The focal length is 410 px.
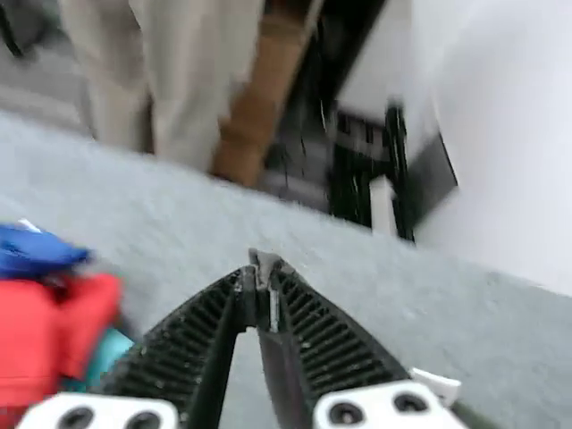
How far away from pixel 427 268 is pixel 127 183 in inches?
16.69

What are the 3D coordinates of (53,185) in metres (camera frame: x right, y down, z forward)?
(-0.287, -0.031, 0.530)

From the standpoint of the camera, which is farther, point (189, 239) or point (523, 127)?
point (523, 127)

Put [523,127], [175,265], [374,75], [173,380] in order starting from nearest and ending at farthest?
1. [173,380]
2. [175,265]
3. [523,127]
4. [374,75]

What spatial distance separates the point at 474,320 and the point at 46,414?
0.537 m

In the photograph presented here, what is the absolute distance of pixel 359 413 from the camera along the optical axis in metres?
0.072

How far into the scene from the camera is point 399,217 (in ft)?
4.359

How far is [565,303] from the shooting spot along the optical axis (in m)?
0.555

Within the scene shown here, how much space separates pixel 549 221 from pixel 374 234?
465 mm

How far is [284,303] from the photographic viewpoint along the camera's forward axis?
0.110 meters

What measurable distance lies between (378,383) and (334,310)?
0.025m

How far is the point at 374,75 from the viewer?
143.1cm

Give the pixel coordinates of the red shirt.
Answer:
(54, 332)

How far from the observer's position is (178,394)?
0.079m

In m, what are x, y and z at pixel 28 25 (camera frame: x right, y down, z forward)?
(-0.983, -0.733, 1.620)

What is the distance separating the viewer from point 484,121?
1.038m

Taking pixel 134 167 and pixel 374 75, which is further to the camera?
pixel 374 75

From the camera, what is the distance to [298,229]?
0.558 meters

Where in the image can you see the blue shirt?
[31, 255]
